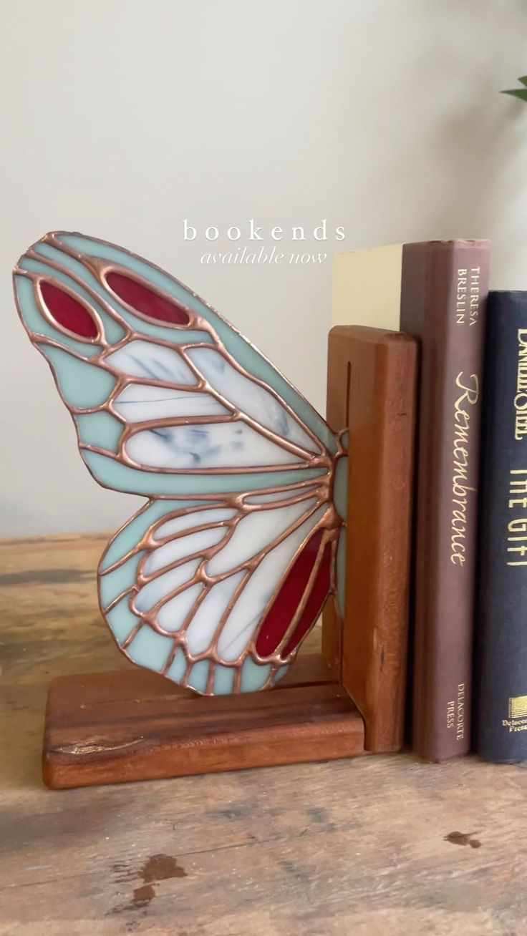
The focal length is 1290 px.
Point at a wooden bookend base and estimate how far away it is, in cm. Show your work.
Pixel: (317, 683)
Opposite edges: (160, 777), (414, 343)
Size in pixels = √((414 - 160)² + (777 - 343)²) = 503 px
True size ≈ 20.8 cm
Depth = focal length · true size / size in pixels = 1290 · 20.8 / 503 = 53.3 cm
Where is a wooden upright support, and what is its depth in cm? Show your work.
Pixel: (374, 520)
Opposite edges: (374, 330), (374, 749)
Size in pixels = 749 - 330 = 419 px
True size ≈ 17.3 cm
Depth = focal length · true size / size in pixels = 1290 · 17.3 / 419 = 53.3 cm
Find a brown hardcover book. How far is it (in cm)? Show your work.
Pixel: (445, 480)
Opposite edges: (442, 757), (450, 240)
Size in pixels = √((450 - 442)² + (757 - 240)²) = 517 px
True size ≈ 20.9 cm
Depth = focal length · true size / size in pixels = 1290 · 20.9 / 517 = 52.1 cm
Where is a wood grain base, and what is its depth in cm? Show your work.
Pixel: (192, 727)
Opposite edges: (46, 735), (360, 716)
Size in pixels = √((360 - 46)² + (735 - 716)²) = 315 px
True size ≈ 13.0 cm
Depth = focal length · true size / size in pixels = 1290 · 13.0 / 315 = 53.2 cm
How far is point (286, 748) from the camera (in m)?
0.530
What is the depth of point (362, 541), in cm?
53.6
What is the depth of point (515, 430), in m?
0.515
